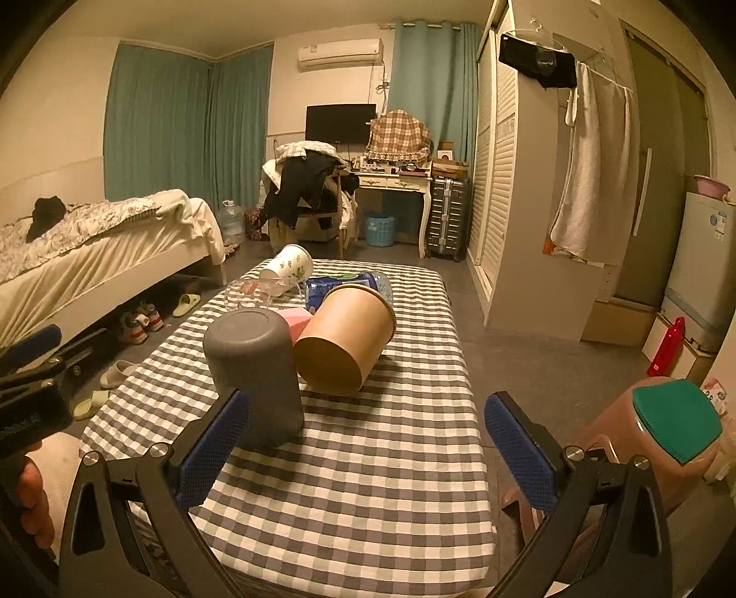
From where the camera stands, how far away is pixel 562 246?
109.6 centimetres

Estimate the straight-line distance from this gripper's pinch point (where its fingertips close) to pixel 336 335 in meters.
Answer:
0.119

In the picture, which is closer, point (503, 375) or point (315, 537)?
point (315, 537)

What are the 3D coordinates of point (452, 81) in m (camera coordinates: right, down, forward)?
(0.813, -2.200, 2.003)

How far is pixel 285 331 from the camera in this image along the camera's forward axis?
0.649 feet

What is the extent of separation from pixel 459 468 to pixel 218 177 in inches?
156.10

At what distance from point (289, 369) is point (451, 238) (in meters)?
2.367

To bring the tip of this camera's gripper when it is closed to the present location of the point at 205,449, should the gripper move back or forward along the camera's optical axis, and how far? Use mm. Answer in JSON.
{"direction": "back", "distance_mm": 61}

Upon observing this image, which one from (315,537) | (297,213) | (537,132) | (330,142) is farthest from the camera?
(330,142)

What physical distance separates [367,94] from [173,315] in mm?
2630

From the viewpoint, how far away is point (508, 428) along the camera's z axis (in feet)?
0.271

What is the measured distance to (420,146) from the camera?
2.303 metres

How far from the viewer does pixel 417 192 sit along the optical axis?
8.062 feet

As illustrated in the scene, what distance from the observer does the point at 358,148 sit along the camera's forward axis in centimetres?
251.1

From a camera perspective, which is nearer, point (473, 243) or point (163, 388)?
point (163, 388)

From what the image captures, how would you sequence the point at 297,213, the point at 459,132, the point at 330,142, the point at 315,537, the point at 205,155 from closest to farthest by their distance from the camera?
the point at 315,537 → the point at 297,213 → the point at 459,132 → the point at 330,142 → the point at 205,155

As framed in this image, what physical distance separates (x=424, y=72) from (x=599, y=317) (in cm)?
260.6

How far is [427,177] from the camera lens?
2.161m

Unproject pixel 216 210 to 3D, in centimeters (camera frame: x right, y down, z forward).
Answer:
(-197.0, -127.2, 316.6)

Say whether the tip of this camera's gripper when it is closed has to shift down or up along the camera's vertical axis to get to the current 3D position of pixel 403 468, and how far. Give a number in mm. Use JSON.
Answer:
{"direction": "down", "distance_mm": 90}

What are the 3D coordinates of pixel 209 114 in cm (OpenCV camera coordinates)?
(-207.1, -252.8, 261.3)

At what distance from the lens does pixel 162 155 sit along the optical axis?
2.202 m

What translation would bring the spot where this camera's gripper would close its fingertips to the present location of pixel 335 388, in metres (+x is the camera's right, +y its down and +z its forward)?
(-0.033, 0.040, 0.135)

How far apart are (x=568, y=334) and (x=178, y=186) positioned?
3978mm

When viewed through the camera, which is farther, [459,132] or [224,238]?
[224,238]

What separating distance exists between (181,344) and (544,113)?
1.497m

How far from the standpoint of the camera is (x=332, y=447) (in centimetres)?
21.5
